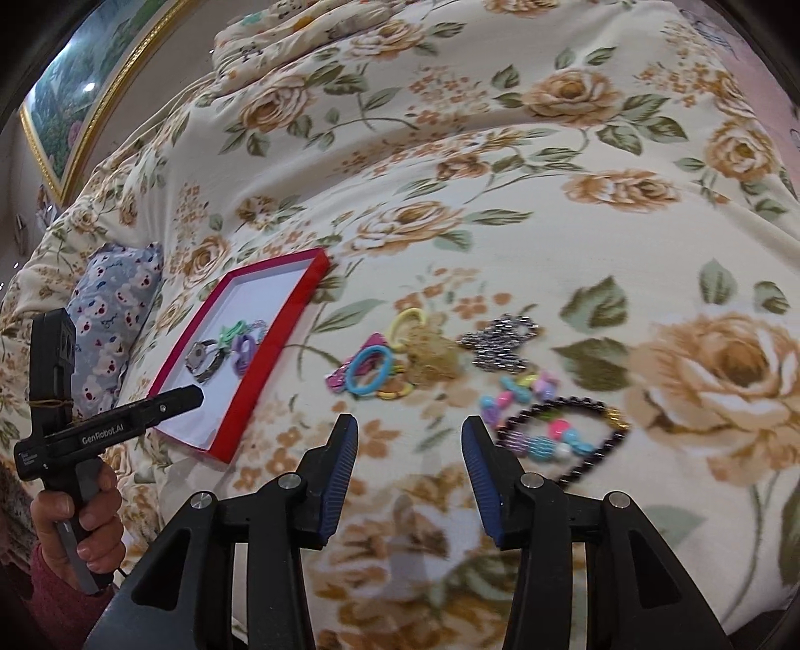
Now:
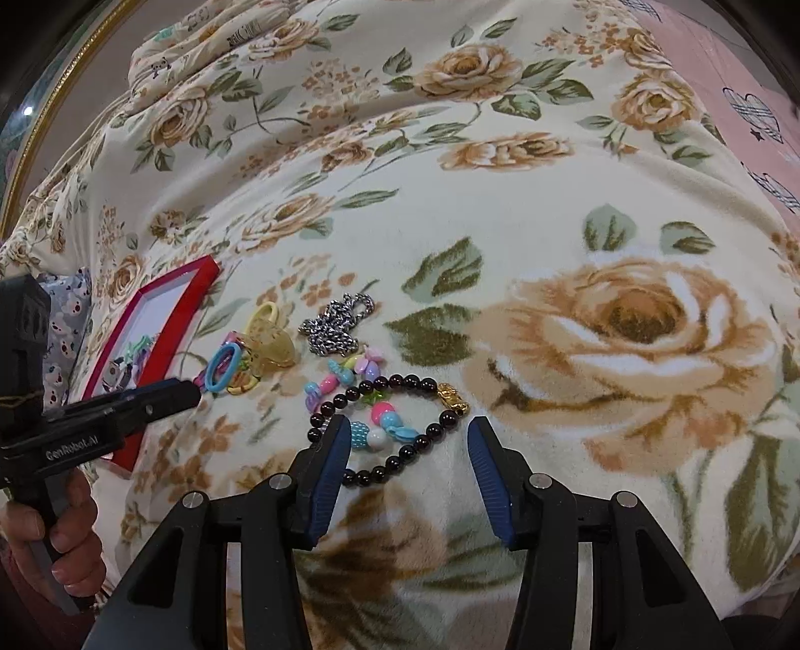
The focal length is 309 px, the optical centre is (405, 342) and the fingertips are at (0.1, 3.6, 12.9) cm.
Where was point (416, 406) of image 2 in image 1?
[587, 424]
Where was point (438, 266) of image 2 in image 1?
[589, 299]
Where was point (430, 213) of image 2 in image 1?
[570, 245]
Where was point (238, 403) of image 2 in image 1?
[393, 409]
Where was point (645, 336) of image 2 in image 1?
[743, 381]
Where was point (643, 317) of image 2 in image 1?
[742, 366]
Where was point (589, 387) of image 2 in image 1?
[711, 417]
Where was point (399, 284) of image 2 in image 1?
[555, 311]
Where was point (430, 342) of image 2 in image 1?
[595, 370]
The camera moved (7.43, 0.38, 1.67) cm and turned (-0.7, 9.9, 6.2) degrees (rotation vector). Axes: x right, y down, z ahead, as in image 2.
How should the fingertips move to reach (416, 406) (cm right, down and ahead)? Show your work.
Same point in image 1: (587, 424)
Lens distortion: too large to triangulate
Estimated depth ≈ 14.1 cm
Right of the camera = (x - centre x) · depth / focal length = (416 - 405) · 14.1 / 309 = 0.5 cm
Down from the camera = (y - centre y) · depth / focal length = (406 - 342) · 14.1 / 309 = 2.9 cm
Offset = (right, down, depth) - fingertips = (0.5, 2.9, 14.1) - (0.1, 3.6, 12.9) = (0.4, -0.7, 1.2) cm
Between the fingers? maybe
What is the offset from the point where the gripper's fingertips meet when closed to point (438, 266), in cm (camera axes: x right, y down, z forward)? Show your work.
Same point in image 1: (589, 299)
Lens distortion: too large to triangulate
Estimated depth ≈ 19.9 cm
Right of the camera ≈ 2.2 cm
Down from the camera ≈ -5.1 cm
Offset = (right, down, depth) - fingertips = (2.2, -5.1, 19.9) - (0.1, 3.6, 12.9) = (2.1, -8.7, 7.0) cm
Between the fingers? no
